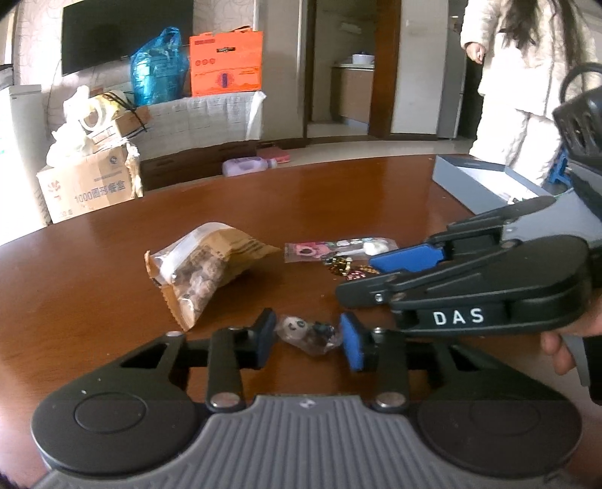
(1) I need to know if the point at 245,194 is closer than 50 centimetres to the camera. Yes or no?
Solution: Yes
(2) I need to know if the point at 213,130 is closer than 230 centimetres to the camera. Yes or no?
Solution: Yes
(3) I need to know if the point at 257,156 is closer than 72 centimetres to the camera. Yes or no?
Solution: No
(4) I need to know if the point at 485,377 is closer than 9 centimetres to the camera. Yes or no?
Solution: Yes
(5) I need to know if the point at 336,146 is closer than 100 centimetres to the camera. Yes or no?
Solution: No
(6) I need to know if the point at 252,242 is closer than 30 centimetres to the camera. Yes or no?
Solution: Yes
